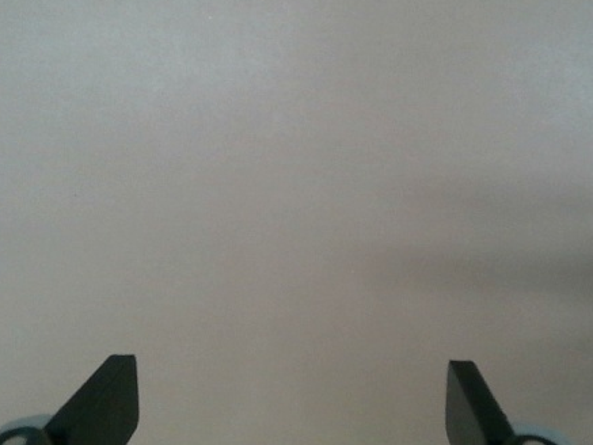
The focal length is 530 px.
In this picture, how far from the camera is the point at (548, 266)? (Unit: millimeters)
Measured from the camera, the point at (548, 266) is 638 millimeters away.
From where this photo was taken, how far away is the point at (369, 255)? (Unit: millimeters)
Seen from the camera, the point at (369, 255) lies at a depth of 651 millimeters.
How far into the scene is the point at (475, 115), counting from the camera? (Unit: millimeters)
The point at (475, 115) sits 608 millimeters from the camera.
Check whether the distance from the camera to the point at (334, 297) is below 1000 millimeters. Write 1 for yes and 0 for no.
1
